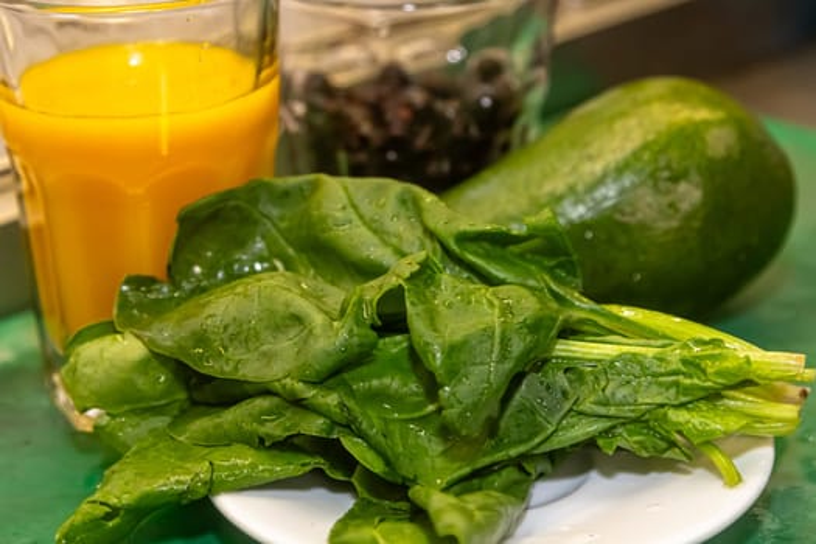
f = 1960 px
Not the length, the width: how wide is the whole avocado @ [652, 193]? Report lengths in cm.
7.2
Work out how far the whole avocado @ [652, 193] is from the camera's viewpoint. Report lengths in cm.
61.1
